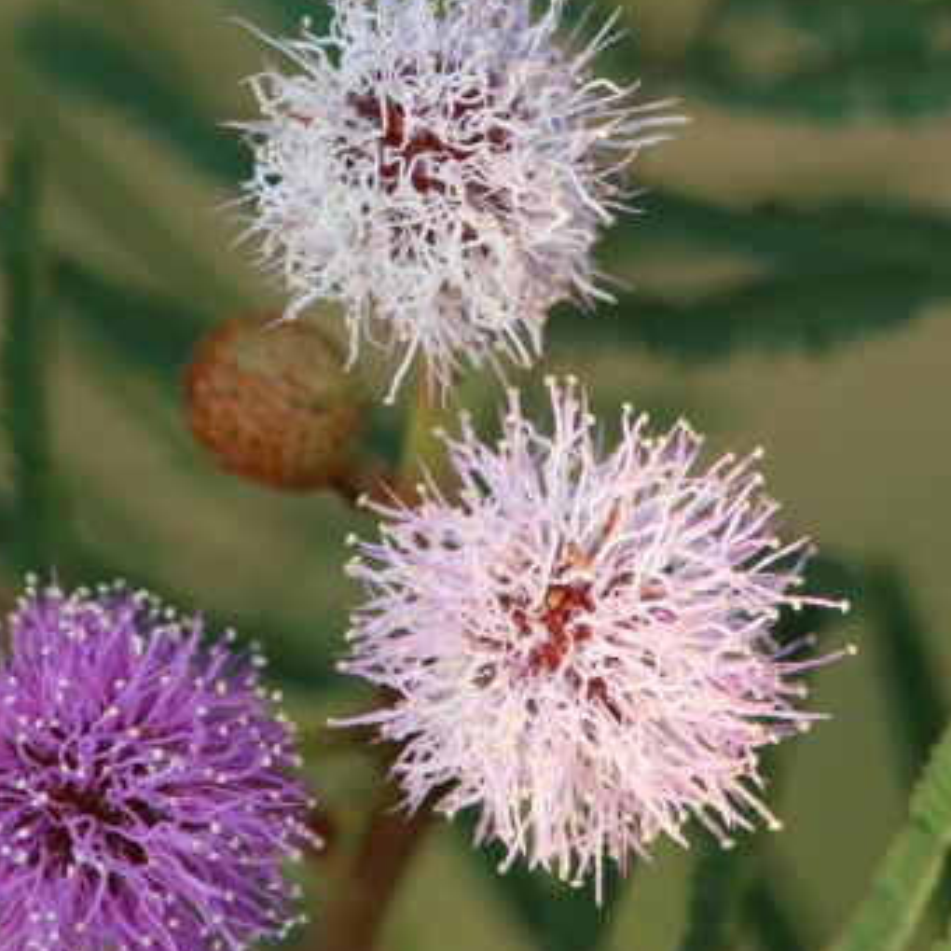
(1) Tell me the distance from the viewpoint to the seed pod at [272, 404]. (in centimetres)
Solution: 13.7
(2) what's the real distance the spherical flower at [585, 639] to the seed pod at [272, 404]
(in centimetres)
Solution: 1.7
(3) How far apart are point [373, 247] and point [462, 158] in real space, point to point (centimetres)?
Solution: 0.5
(4) Give me the direct distance from point [913, 681] to point [527, 605]. (in centimetres)
Solution: 3.0
(5) From where this photo was taken, how far away is the spherical flower at [585, 639] (centimetres)?
Solution: 13.3
(6) Give the depth of point [462, 158] relative to the camera. (in centimetres)
Solution: 13.6
